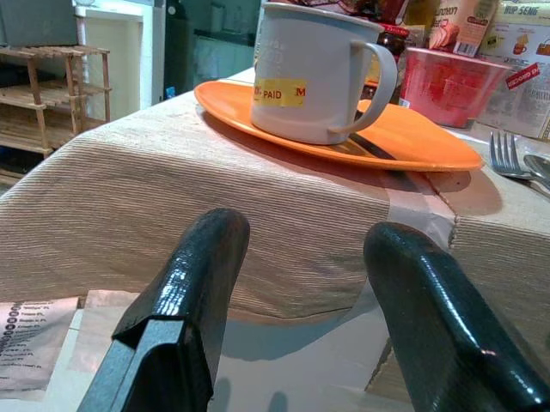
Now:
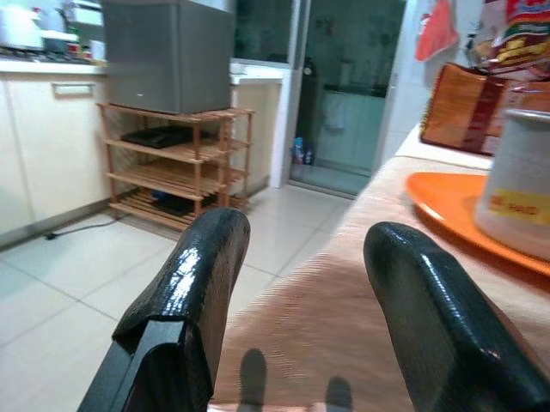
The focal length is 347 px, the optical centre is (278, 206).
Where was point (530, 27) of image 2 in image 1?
out of view
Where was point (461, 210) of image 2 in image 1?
[242, 109]
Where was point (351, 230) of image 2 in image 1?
[124, 121]
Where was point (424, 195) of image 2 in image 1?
[212, 96]
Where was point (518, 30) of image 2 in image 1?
out of view
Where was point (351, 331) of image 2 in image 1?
[112, 212]
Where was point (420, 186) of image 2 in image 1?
[209, 92]
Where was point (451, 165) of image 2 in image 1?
hidden
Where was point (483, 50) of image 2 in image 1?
out of view
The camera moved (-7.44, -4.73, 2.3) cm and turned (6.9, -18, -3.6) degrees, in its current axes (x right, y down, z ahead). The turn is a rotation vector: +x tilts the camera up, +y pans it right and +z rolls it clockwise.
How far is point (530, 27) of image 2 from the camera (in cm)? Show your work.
Match in image 1: out of view, so can't triangulate
Depth ≈ 47.4 cm
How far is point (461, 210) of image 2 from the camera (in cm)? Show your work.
Match in image 1: (242, 109)
Lens distortion: small
Corrected for the turn = (242, 109) rotated by (-6.9, 18, 3.6) degrees = (357, 153)
Shift in x = 357 - 461 = -104 px
Pixels from centre = 357 - 278 = 79 px
Depth = (focal length · move right - pixels from centre · move ahead) / shift = (347 · (-7.44) - 79 · 2.3) / (-104) = (-2581.68 - 181.7) / (-104) = -2763.38 / (-104) = 26.6 cm
